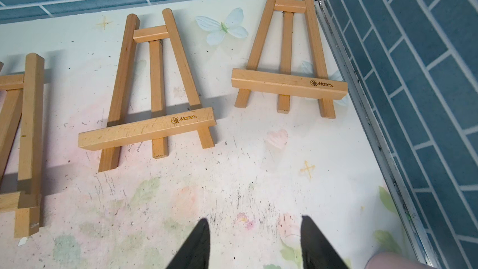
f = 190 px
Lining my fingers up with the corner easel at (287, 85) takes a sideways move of 6 cm to the right.
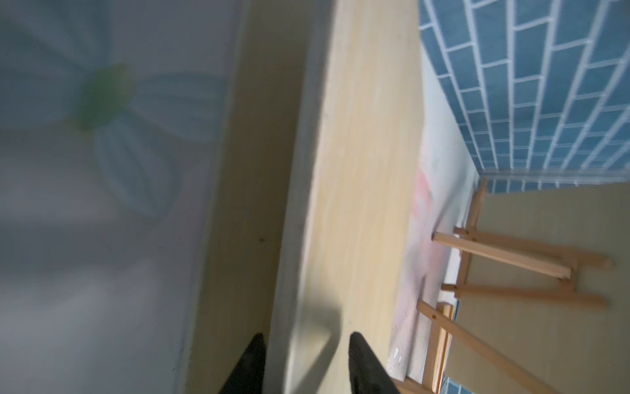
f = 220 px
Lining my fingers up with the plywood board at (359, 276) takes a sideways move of 3 cm to the right.
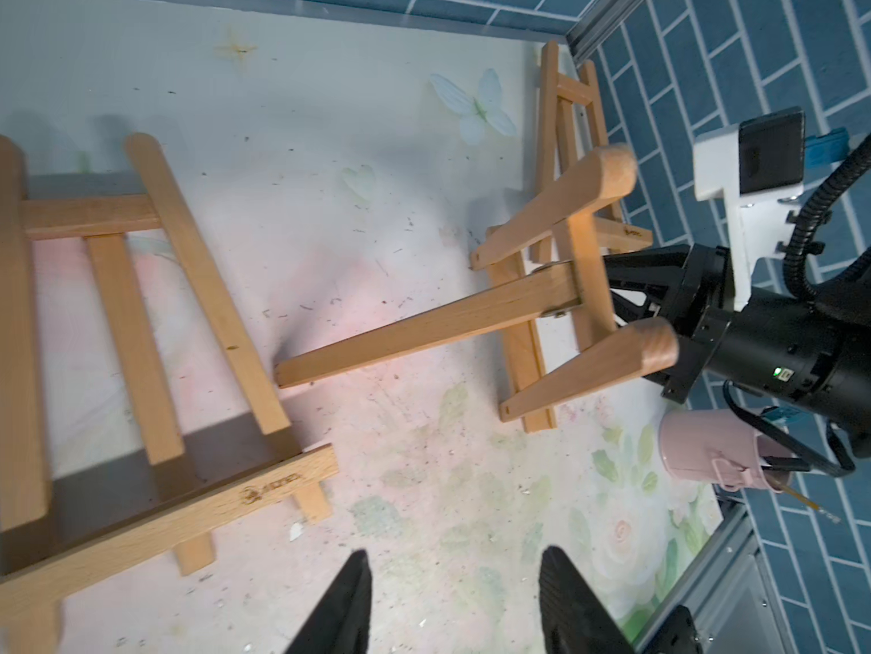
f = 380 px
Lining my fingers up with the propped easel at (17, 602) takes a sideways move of 22 cm to the left.
